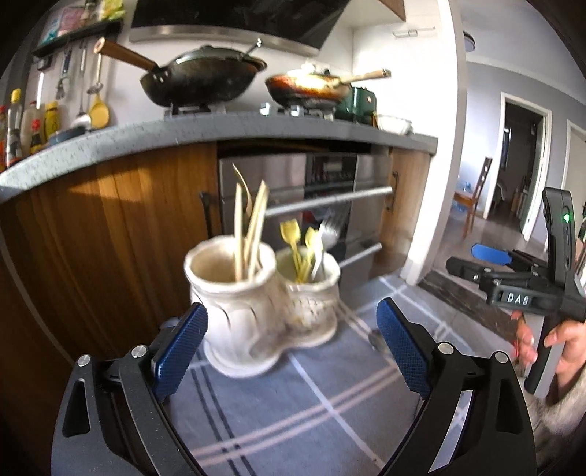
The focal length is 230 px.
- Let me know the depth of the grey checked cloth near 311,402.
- 21 cm
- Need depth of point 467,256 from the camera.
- 150 cm
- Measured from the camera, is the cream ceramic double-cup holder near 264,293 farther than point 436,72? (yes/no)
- No
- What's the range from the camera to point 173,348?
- 7 cm
